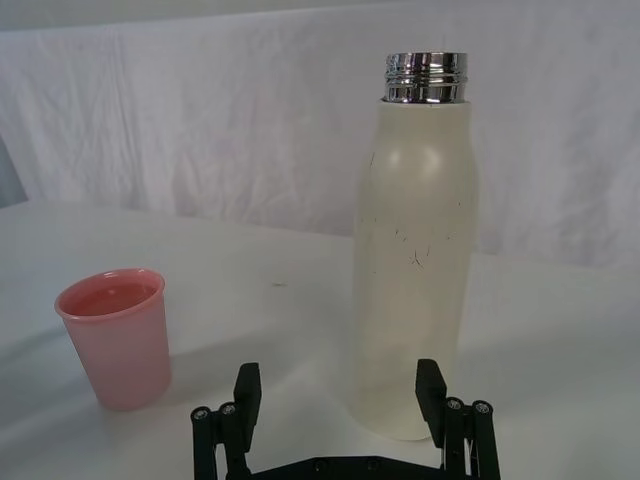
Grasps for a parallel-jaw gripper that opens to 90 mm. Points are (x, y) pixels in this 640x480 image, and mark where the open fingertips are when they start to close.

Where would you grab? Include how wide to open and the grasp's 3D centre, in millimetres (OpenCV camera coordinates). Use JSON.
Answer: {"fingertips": [[47, 348], [185, 308]], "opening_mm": 89, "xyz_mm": [-143, 57, 277]}

